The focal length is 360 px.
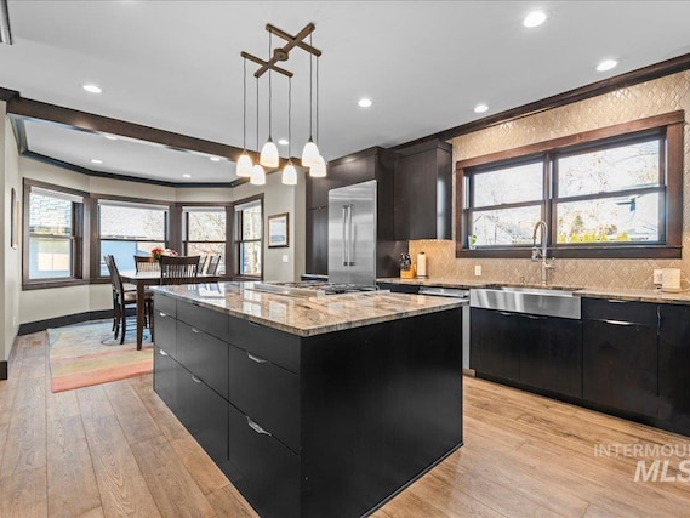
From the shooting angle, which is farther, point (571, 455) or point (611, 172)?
point (611, 172)

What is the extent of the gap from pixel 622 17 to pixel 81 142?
5.87 m

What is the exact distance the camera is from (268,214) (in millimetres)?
6512

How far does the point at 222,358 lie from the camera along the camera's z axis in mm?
1946

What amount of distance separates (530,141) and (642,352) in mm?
2223

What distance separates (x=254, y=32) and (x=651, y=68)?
9.93ft

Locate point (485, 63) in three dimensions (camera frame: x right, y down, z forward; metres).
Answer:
(1.10, -1.52, 2.78)

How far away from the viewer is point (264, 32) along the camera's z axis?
2443mm

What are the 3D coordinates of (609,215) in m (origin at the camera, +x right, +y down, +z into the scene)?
(2.40, -0.40, 3.20)

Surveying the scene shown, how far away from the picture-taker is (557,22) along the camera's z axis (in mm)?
2263

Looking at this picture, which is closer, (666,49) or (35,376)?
(666,49)

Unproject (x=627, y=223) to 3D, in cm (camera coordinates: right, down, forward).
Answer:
(248, -31, 309)

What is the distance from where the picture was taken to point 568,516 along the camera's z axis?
5.22 feet

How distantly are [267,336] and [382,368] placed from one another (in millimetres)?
554

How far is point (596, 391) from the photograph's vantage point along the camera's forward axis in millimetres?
2629

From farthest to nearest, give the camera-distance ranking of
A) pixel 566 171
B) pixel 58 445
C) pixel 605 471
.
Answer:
1. pixel 566 171
2. pixel 58 445
3. pixel 605 471

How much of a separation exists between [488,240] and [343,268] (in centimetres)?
192

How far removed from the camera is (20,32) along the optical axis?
2.49 m

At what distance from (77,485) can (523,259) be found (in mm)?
3845

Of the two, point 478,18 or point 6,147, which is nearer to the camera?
point 478,18

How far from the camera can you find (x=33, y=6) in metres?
2.25

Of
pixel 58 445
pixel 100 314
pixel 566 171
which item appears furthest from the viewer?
pixel 100 314

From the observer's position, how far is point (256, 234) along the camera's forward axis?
278 inches
